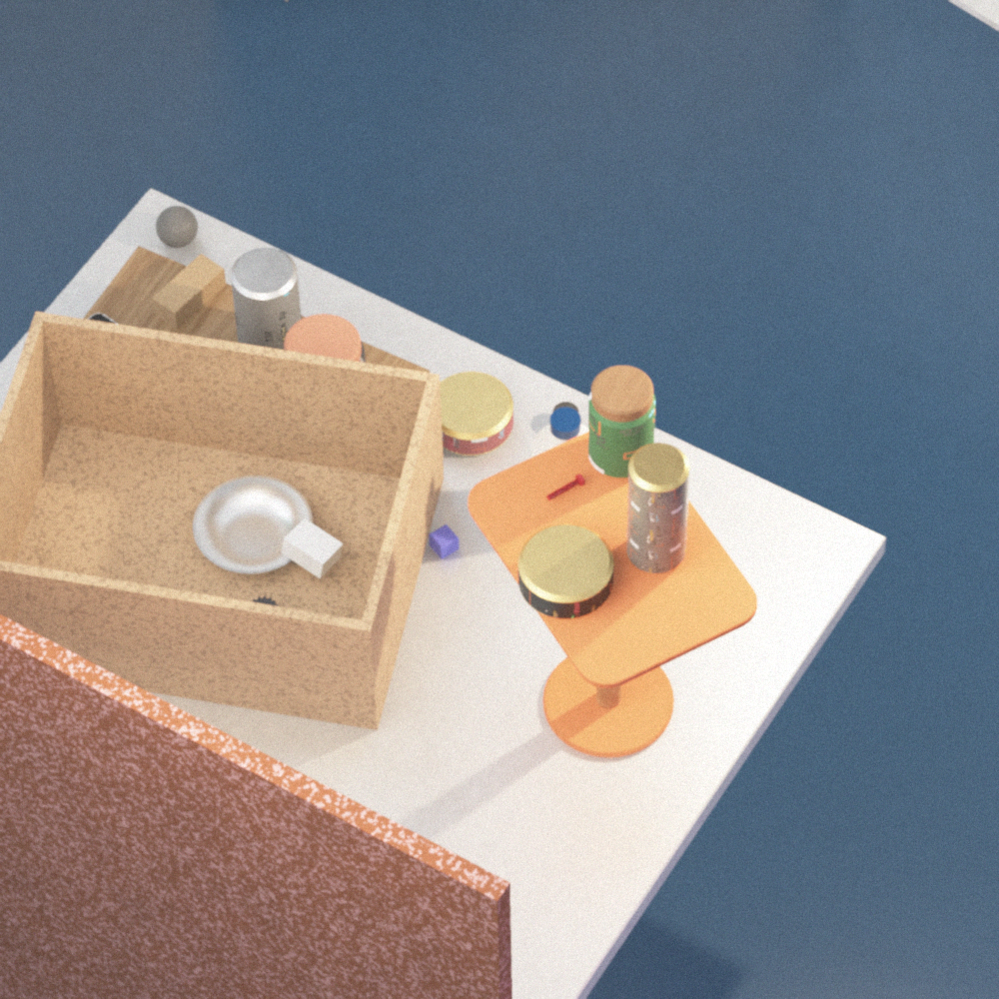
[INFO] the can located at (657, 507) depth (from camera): 3.38 m.
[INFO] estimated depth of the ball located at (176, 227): 3.99 m.
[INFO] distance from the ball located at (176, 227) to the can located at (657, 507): 0.82 m.
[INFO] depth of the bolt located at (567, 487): 3.52 m.
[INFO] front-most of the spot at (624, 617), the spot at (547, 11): The spot at (624, 617).
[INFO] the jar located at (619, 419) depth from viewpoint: 3.45 m.
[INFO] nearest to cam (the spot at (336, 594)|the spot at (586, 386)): The spot at (336, 594).
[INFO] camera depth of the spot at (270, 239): 4.89 m.
